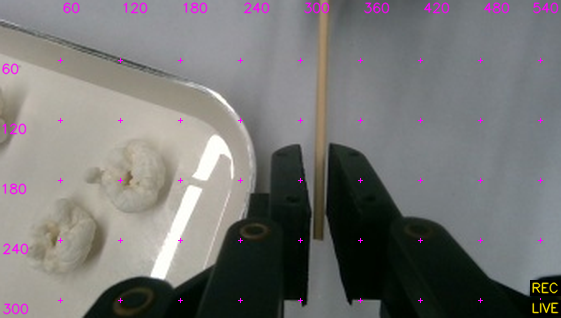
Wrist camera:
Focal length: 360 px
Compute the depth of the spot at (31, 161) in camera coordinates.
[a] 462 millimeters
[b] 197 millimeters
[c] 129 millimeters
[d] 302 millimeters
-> [c] 129 millimeters
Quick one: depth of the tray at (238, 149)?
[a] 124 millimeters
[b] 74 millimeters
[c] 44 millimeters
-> [a] 124 millimeters
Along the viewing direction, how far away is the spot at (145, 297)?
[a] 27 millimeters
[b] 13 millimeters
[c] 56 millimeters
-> [c] 56 millimeters
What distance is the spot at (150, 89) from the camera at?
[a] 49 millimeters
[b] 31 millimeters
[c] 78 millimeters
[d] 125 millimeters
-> [d] 125 millimeters
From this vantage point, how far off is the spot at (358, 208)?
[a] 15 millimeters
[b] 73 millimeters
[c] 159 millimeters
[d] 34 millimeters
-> [b] 73 millimeters
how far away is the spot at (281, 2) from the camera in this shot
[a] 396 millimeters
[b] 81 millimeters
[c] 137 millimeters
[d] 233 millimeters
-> [c] 137 millimeters
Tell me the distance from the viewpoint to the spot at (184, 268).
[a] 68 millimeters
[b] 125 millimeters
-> [b] 125 millimeters
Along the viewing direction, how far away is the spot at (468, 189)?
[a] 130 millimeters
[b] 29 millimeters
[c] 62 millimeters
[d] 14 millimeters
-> [a] 130 millimeters
